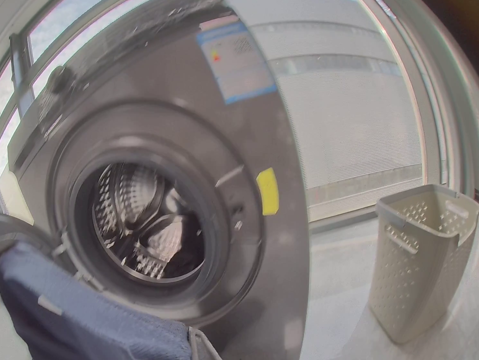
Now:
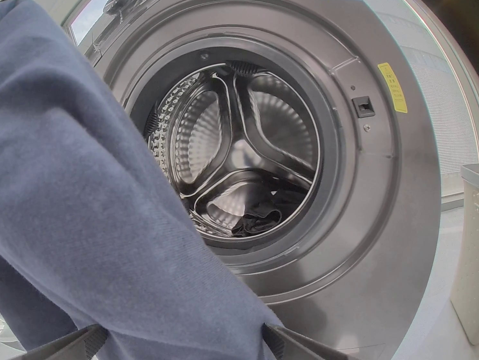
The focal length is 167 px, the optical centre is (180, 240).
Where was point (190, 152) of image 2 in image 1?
[133, 196]
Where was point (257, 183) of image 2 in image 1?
[187, 223]
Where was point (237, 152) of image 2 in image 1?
[170, 199]
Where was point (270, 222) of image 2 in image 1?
[189, 265]
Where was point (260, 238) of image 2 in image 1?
[178, 281]
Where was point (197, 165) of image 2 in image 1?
[141, 207]
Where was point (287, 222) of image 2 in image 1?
[196, 271]
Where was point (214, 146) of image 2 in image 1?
[152, 192]
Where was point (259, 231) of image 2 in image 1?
[180, 274]
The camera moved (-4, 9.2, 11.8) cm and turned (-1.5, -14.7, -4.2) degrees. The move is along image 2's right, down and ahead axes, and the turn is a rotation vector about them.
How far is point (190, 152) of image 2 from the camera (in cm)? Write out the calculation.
In image 1: (133, 196)
Lens distortion: too large to triangulate
Depth by eye ≈ 49.2 cm
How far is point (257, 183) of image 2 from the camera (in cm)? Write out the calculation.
In image 1: (187, 223)
Lens distortion: too large to triangulate
Depth by eye ≈ 42.5 cm
